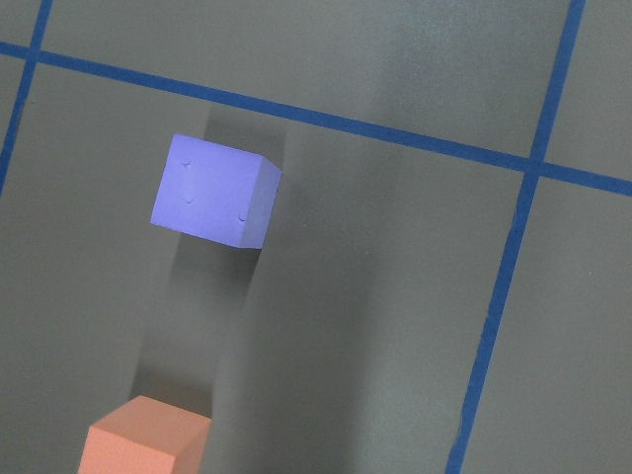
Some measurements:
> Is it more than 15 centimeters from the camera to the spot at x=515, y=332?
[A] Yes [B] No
[A]
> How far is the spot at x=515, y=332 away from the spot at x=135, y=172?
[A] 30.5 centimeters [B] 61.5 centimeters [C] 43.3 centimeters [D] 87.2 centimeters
[A]
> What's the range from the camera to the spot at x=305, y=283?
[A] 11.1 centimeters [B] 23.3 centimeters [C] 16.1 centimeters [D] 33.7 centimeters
[D]
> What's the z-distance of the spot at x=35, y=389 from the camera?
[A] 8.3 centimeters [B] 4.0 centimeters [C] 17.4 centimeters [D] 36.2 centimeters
[D]
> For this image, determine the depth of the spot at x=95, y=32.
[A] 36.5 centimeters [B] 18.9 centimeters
[A]
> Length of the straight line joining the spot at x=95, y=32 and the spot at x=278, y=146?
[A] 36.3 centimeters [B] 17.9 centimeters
[B]
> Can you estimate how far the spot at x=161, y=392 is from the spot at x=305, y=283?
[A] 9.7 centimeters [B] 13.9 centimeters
[B]
